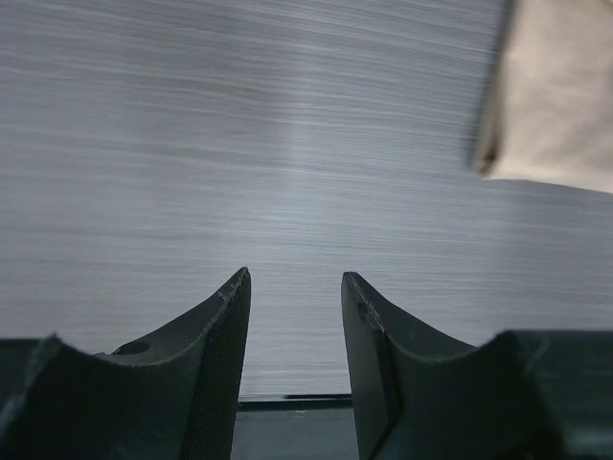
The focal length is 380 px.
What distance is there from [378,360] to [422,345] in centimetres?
1.0

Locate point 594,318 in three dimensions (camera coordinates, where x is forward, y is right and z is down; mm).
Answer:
(405, 313, 94)

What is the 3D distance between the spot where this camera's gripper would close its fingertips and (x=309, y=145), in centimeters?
15.8

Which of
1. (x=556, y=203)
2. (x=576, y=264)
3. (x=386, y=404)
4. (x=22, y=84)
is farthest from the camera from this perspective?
(x=576, y=264)

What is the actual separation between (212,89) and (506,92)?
222 mm

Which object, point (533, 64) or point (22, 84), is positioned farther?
point (533, 64)

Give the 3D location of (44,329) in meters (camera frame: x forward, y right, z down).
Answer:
(0.303, -0.214, 0.079)

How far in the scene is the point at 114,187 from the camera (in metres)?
0.271

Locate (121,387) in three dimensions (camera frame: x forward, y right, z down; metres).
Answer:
(0.046, -0.023, 0.019)

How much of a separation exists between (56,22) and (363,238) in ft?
0.850

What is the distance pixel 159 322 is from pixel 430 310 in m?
0.249

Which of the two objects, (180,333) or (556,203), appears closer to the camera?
(180,333)

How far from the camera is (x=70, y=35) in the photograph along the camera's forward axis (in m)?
0.233

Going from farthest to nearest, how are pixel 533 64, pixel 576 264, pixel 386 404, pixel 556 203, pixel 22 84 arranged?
1. pixel 576 264
2. pixel 556 203
3. pixel 533 64
4. pixel 22 84
5. pixel 386 404

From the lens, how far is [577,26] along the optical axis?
28.2cm

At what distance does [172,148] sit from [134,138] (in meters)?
0.026

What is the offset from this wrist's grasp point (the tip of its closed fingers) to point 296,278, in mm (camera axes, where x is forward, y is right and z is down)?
(175, -6, 22)

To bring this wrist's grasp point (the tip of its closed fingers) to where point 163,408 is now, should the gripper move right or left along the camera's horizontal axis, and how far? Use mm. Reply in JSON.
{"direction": "left", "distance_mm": 18}

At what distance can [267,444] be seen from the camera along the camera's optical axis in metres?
0.391

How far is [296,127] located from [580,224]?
11.36 inches

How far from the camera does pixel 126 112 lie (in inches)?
10.01

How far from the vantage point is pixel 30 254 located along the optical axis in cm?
27.8

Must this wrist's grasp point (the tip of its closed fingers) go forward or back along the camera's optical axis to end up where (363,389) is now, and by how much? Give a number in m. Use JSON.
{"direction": "back", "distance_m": 0.050}

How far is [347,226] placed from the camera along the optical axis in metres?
0.314

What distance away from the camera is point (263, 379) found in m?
0.360

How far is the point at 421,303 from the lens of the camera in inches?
14.08

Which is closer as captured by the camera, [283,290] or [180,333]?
[180,333]
